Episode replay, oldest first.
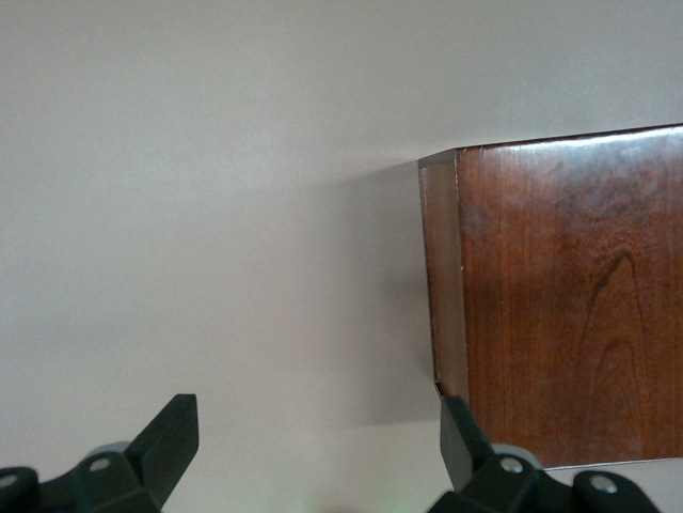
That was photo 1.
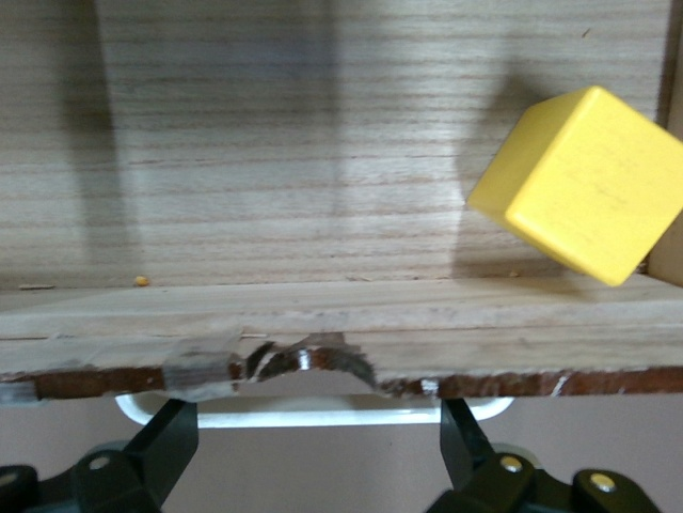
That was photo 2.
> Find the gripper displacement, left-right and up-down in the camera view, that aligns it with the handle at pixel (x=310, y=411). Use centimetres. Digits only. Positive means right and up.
-0.3, 0.3
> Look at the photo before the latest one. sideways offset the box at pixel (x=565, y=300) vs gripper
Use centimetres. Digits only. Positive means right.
22.6
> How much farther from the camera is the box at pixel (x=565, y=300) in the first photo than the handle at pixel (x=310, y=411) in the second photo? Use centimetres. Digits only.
24.2
